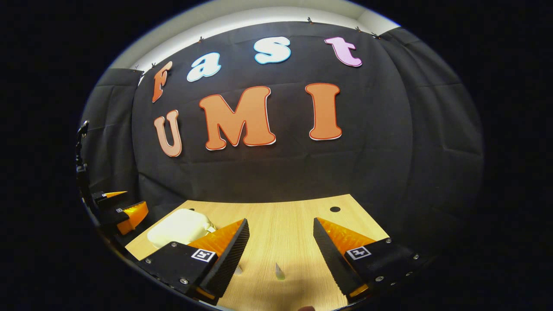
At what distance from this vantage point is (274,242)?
437 mm

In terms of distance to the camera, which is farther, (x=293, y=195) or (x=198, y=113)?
(x=293, y=195)

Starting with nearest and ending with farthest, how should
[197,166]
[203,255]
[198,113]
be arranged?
[203,255] → [198,113] → [197,166]

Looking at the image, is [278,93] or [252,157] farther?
[252,157]

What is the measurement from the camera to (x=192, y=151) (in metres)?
0.669

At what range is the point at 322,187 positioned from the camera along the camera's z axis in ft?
2.302

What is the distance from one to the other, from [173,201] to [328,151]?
1.100 meters

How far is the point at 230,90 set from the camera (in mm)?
544

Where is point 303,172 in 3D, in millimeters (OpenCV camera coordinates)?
(132, 69, 675)

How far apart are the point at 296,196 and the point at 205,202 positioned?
59.0cm

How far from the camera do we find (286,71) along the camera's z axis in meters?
0.505

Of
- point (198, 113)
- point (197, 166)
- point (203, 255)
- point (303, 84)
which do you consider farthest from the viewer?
point (197, 166)

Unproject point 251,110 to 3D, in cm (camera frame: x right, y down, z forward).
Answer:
(-11.1, -24.8, 57.5)

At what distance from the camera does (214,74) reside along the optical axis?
1.687 ft

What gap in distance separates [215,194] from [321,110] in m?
0.773

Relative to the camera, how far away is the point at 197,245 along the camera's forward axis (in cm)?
8.1

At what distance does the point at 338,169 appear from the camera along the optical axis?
659 millimetres

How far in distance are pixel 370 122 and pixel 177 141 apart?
1045 mm

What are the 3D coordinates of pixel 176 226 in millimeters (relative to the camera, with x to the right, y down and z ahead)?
(-331, 252, 319)

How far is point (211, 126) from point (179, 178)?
471 mm

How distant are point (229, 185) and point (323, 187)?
0.511 meters

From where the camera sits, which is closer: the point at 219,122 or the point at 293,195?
the point at 219,122

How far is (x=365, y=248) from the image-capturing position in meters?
0.064
